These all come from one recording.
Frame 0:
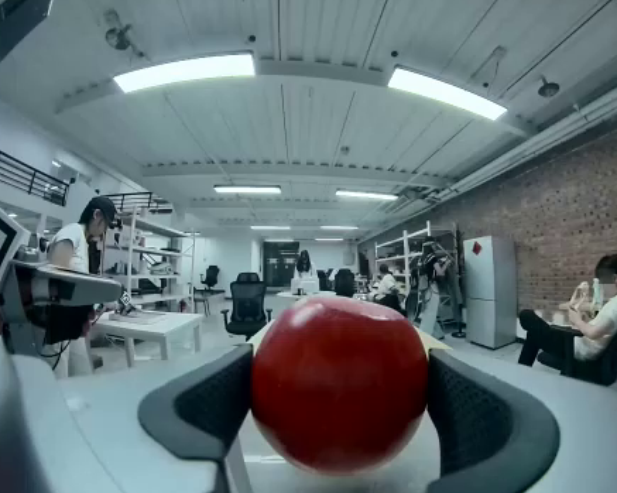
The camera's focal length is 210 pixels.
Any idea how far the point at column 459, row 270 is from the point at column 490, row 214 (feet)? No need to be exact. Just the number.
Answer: 4
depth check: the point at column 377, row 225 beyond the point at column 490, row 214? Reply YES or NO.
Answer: YES
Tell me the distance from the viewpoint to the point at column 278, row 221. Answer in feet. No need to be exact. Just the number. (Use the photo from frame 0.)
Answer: 18
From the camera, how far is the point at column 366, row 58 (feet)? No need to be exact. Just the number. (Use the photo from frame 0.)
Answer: 5
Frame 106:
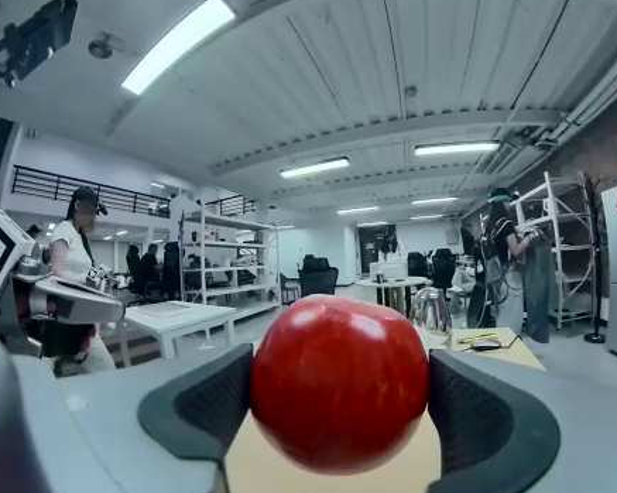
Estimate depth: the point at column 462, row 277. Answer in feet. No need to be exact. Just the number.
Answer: 9
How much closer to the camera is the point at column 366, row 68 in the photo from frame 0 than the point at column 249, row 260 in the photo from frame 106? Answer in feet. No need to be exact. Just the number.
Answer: 9
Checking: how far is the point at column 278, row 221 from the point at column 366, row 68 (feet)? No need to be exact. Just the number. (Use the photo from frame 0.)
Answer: 14
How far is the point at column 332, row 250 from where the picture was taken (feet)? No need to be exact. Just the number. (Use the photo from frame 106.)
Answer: 18
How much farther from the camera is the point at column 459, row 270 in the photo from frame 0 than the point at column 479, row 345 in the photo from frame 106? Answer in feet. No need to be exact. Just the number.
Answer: 9
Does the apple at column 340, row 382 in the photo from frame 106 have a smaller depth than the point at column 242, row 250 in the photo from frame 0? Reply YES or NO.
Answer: YES
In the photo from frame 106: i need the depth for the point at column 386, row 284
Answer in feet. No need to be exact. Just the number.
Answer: 8
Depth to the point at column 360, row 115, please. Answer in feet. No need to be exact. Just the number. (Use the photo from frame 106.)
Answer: 8
